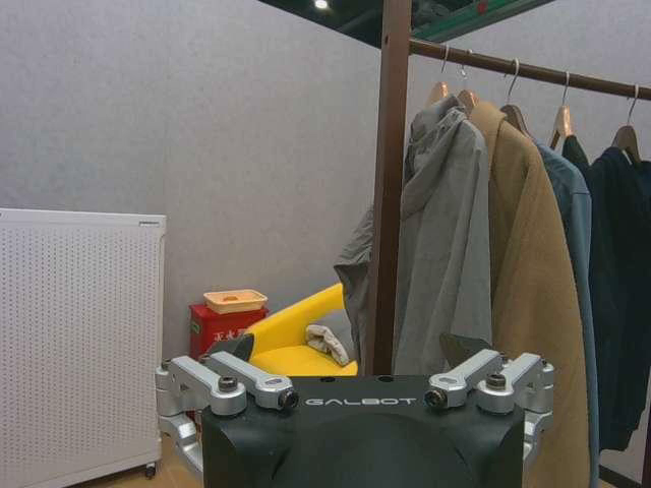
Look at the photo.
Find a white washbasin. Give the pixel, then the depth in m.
no white washbasin visible

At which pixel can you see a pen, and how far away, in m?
not in this picture

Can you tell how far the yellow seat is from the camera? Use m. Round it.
~2.1 meters

